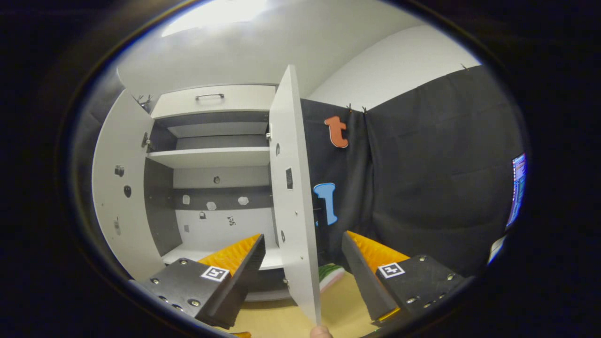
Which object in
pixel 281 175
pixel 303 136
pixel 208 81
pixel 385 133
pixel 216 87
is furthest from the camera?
pixel 208 81

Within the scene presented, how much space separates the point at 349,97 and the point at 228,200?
5.743ft

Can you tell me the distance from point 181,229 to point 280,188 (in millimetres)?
596

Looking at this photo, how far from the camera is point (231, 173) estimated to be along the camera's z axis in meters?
0.658

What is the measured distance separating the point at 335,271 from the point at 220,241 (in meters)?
0.617

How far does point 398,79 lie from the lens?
912 mm

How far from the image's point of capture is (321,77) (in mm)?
1973

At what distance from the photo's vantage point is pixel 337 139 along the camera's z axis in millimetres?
1067

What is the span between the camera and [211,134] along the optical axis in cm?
61.7

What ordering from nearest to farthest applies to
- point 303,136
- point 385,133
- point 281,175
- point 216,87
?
point 303,136
point 281,175
point 216,87
point 385,133

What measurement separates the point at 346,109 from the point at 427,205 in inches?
43.07

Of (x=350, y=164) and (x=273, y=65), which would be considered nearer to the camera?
(x=350, y=164)

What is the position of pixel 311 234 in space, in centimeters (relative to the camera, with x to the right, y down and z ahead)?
(1.6, 10.7, 21.4)

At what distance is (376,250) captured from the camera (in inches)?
3.82

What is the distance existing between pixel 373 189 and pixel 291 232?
38.31 inches

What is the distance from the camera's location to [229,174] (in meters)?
0.653

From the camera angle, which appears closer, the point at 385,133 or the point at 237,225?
the point at 237,225

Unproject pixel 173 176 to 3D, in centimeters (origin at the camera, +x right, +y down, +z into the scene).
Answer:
(-59.3, 2.1, 51.3)

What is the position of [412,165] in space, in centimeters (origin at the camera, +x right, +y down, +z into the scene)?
(72.6, -5.4, 78.6)

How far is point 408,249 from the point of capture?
699 mm

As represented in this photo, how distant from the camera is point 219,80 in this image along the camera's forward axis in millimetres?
1617

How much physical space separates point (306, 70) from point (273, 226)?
233.0 cm
